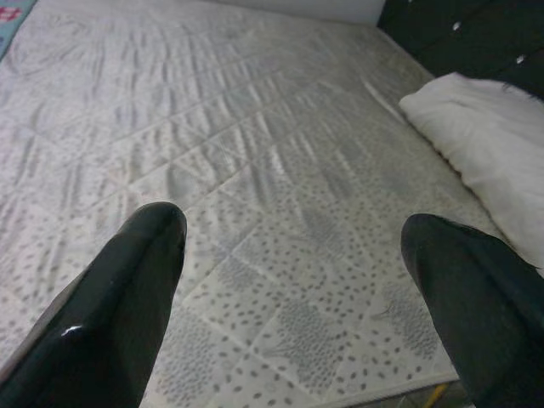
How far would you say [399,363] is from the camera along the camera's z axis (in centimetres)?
43.1

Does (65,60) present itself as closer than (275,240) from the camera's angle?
No

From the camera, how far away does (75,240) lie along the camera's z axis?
1.487 ft

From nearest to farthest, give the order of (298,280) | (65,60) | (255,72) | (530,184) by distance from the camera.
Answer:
1. (298,280)
2. (530,184)
3. (65,60)
4. (255,72)

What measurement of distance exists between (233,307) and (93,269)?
15.17 inches

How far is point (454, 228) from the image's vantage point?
0.085 m

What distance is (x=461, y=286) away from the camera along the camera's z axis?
0.245 ft

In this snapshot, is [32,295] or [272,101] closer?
[32,295]

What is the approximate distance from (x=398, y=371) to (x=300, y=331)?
129mm

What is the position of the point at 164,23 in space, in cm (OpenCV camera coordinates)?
(-33.0, -53.6, 102.0)

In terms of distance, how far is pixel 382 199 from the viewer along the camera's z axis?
0.660 meters

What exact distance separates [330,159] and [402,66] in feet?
2.420

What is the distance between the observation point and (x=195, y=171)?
1.948 feet

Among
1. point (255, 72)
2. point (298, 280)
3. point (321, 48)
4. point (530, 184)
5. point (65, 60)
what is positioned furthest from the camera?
point (321, 48)

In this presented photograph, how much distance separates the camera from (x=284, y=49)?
1.089 metres

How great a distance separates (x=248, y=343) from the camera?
40.5cm

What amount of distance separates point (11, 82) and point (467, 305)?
845mm

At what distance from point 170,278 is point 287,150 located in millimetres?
628

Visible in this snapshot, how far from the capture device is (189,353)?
38.4 cm

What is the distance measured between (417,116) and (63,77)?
0.816 m

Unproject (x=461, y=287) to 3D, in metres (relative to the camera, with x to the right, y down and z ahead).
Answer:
(0.040, 0.018, 0.075)

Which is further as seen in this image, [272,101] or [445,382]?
[272,101]

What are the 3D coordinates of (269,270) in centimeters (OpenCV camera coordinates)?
(-0.8, 9.4, 48.3)
